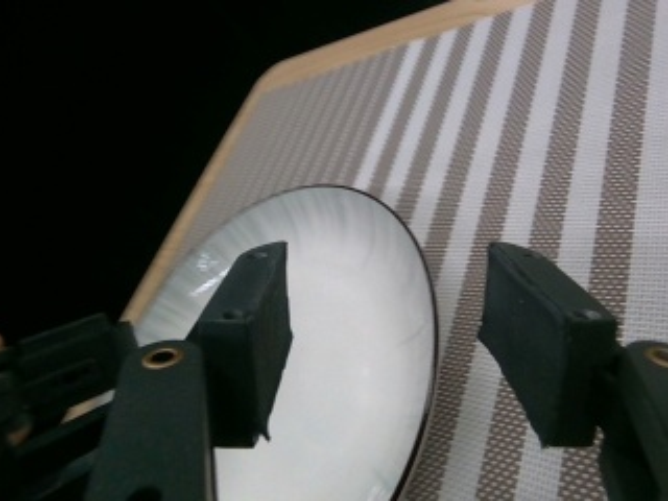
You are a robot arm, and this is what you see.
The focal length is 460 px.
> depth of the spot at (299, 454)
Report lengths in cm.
18.1 cm
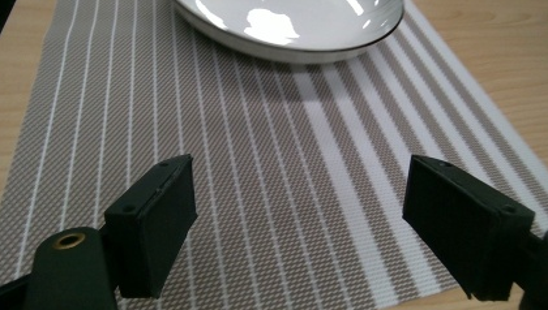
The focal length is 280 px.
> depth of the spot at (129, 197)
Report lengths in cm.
6.8 cm
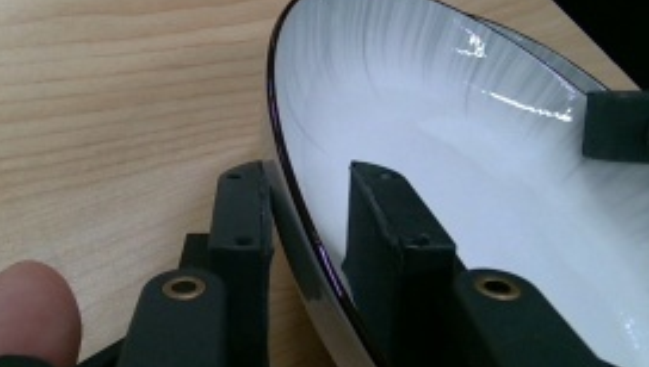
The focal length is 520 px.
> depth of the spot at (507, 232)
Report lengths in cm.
18.9 cm
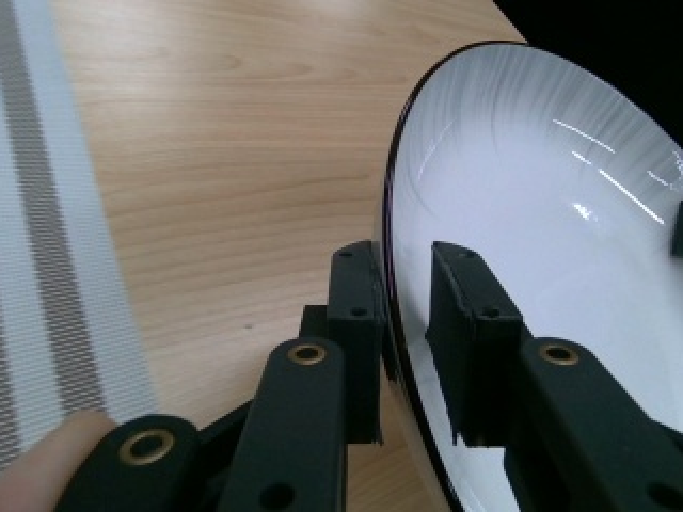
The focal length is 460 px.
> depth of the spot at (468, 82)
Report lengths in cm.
16.6 cm
